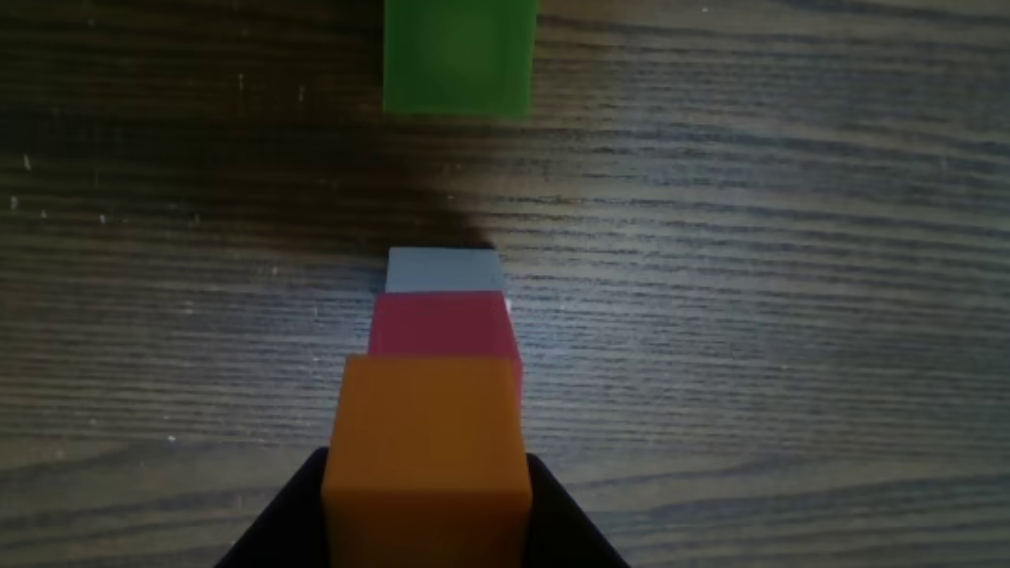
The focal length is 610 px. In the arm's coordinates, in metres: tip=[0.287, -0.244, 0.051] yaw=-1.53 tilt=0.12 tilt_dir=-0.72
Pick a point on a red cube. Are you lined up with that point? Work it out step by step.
Red cube: pixel (446, 327)
Going straight down, the gripper lands at: (418, 489)
Gap right in the picture ≈ 0.006 m
Gap up in the picture ≈ 0.015 m
Picture right, in the arm's axes = (cos(yaw), sin(yaw)) = (cos(-1.53), sin(-1.53)) = (0.041, -0.999)
Picture up, in the arm's axes = (-sin(yaw), cos(yaw)) = (0.999, 0.041)
Move = gap right · picture right + gap up · picture up = 0.006 · (0.041, -0.999) + 0.015 · (0.999, 0.041) = (0.015, -0.005) m
Goal = tip + move = (0.287, -0.244) + (0.015, -0.005) = (0.302, -0.249) m
Distance to move = √(0.015² + (-0.005)²) = 0.016 m
Lined up (within 0.02 m)? 0.016 < 0.02, so yes
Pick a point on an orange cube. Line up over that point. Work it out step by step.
Orange cube: pixel (429, 461)
Going straight down, the gripper lands at: (418, 489)
Gap right in the picture ≈ 0.001 m
Gap up in the picture ≈ 0.017 m
Picture right, in the arm's axes = (cos(yaw), sin(yaw)) = (cos(-1.53), sin(-1.53)) = (0.041, -0.999)
Picture up, in the arm's axes = (-sin(yaw), cos(yaw)) = (0.999, 0.041)
Move = gap right · picture right + gap up · picture up = 0.001 · (0.041, -0.999) + 0.017 · (0.999, 0.041) = (0.017, 0.000) m
Goal = tip + move = (0.287, -0.244) + (0.017, 0.000) = (0.304, -0.244) m
Distance to move = √(0.017² + 0.000²) = 0.017 m
Lined up before the move (within 0.02 m)? 0.017 < 0.02, so yes
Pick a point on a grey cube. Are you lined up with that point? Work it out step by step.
Grey cube: pixel (444, 270)
Going straight down, the gripper lands at: (418, 489)
Gap right in the picture ≈ 0.007 m
Gap up in the picture ≈ 0.016 m
Picture right, in the arm's axes = (cos(yaw), sin(yaw)) = (cos(-1.53), sin(-1.53)) = (0.041, -0.999)
Picture up, in the arm's axes = (-sin(yaw), cos(yaw)) = (0.999, 0.041)
Move = gap right · picture right + gap up · picture up = 0.007 · (0.041, -0.999) + 0.016 · (0.999, 0.041) = (0.016, -0.006) m
Goal = tip + move = (0.287, -0.244) + (0.016, -0.006) = (0.303, -0.250) m
Distance to move = √(0.016² + (-0.006)²) = 0.017 m
Lined up (within 0.02 m)? 0.017 < 0.02, so yes
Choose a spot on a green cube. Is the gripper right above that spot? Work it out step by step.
Green cube: pixel (461, 33)
Going straight down, the gripper lands at: (418, 489)
Gap right in the picture ≈ 0.009 m
Gap up in the picture ≈ 0.067 m
Picture right, in the arm's axes = (cos(yaw), sin(yaw)) = (cos(-1.53), sin(-1.53)) = (0.041, -0.999)
Picture up, in the arm's axes = (-sin(yaw), cos(yaw)) = (0.999, 0.041)
Move = gap right · picture right + gap up · picture up = 0.009 · (0.041, -0.999) + 0.067 · (0.999, 0.041) = (0.067, -0.006) m
Goal = tip + move = (0.287, -0.244) + (0.067, -0.006) = (0.354, -0.250) m
Distance to move = √(0.067² + (-0.006)²) = 0.067 m
Lined up (within 0.02 m)? 0.067 ≥ 0.02, so no
